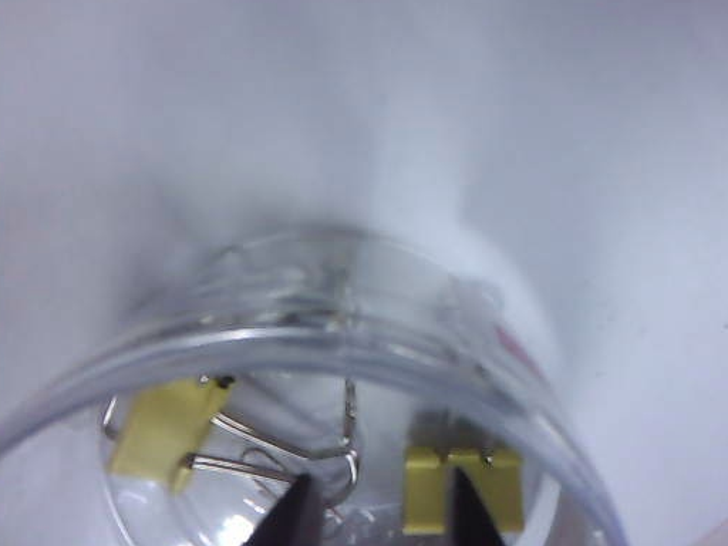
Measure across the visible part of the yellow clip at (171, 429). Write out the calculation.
Actual size ≈ 1.6 cm
Edges: (129, 410), (201, 444)
Size in pixels = √((201 - 129)² + (444 - 410)²) = 80 px
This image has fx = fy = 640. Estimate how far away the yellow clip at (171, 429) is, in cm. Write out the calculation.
Depth = focal length × actual size / size in pixels = 640 × 1.6 / 80 = 12.8 cm
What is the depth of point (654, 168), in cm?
13.6
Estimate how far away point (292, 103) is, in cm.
12.7
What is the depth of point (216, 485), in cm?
13.9
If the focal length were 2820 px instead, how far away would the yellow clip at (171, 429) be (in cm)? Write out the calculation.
Depth = focal length × actual size / size in pixels = 2820 × 1.6 / 80 = 56.4 cm
